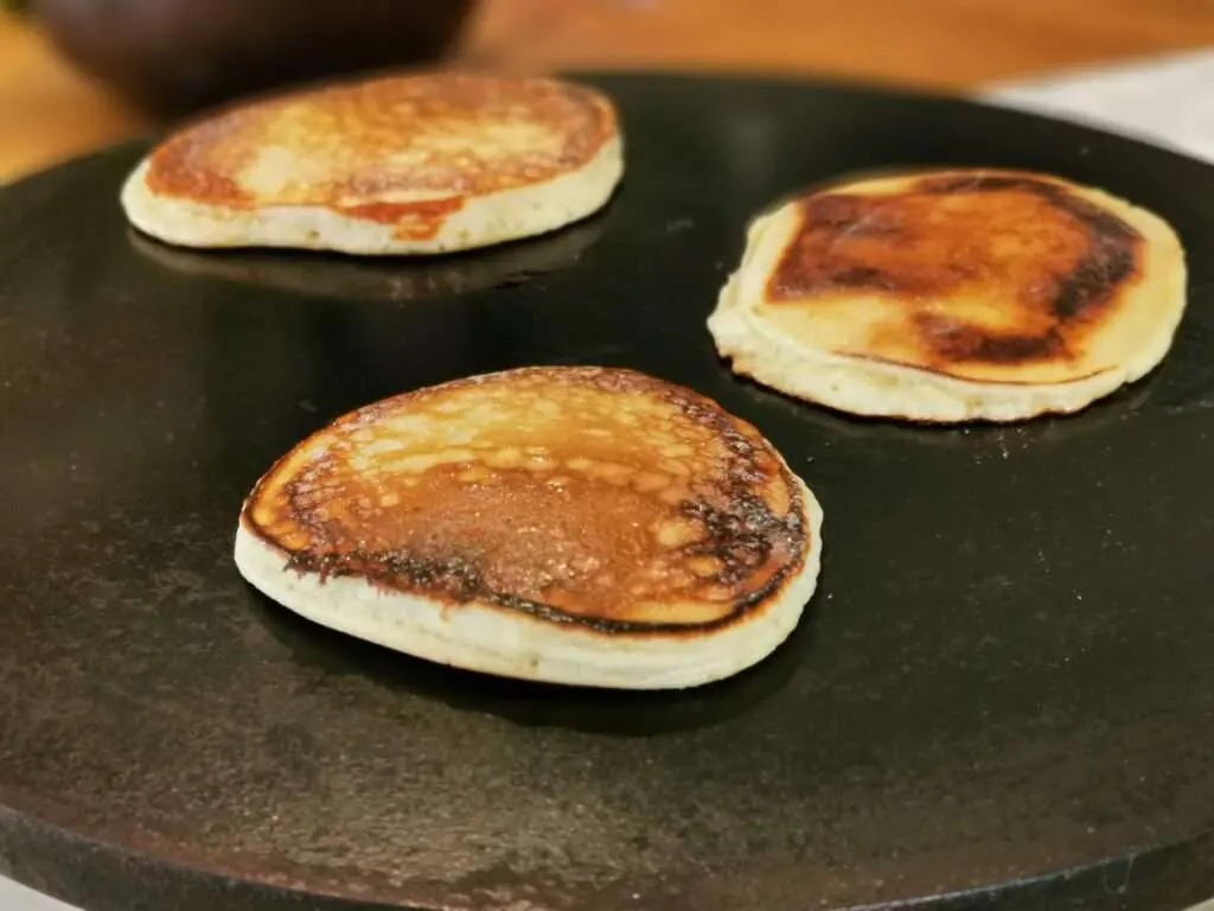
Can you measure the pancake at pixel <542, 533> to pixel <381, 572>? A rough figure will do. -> 28 mm
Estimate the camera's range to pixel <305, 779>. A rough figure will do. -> 352 mm
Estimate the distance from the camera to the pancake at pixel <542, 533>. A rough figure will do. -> 380 mm
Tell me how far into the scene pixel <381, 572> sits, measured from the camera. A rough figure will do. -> 375 mm
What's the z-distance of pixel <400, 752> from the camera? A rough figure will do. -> 358 mm
